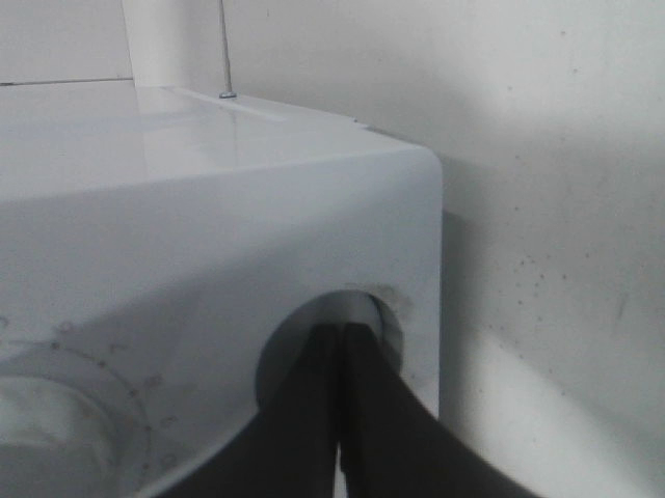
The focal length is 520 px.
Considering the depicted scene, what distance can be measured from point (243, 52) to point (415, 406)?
0.253 metres

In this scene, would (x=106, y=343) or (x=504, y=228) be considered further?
(x=504, y=228)

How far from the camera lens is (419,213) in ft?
0.366

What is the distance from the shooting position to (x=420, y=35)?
0.140m

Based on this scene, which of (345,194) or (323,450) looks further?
(345,194)

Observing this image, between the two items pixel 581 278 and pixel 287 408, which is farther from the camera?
pixel 581 278

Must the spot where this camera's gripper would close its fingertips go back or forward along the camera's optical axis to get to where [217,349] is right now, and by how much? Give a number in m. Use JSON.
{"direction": "back", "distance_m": 0.021}

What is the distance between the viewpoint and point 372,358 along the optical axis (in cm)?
10.0

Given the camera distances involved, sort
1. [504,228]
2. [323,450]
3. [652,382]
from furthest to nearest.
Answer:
1. [504,228]
2. [652,382]
3. [323,450]

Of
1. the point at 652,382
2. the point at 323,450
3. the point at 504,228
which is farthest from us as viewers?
the point at 504,228

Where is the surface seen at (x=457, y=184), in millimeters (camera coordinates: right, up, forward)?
(32, 12, 135)

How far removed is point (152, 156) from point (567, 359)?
98 millimetres

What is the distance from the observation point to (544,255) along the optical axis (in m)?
0.112

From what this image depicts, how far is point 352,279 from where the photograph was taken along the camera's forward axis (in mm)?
108

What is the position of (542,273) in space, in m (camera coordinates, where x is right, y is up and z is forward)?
(0.046, -0.010, 0.113)

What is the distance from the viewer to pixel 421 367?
0.123m

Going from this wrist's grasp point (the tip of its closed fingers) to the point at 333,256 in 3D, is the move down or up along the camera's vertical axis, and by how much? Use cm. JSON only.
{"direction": "up", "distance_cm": 2.6}

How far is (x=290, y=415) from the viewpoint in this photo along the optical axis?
80 mm

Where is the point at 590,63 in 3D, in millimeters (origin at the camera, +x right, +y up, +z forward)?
(47, 30, 95)

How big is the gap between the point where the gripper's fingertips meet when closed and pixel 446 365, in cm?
4.8

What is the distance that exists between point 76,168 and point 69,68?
2.497 feet

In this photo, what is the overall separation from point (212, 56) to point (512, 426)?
0.311 meters

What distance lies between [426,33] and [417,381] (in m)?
0.089

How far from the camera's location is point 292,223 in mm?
99

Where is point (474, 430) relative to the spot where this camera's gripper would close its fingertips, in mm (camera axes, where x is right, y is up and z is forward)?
(39, -25, 26)

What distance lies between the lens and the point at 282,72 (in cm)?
24.3
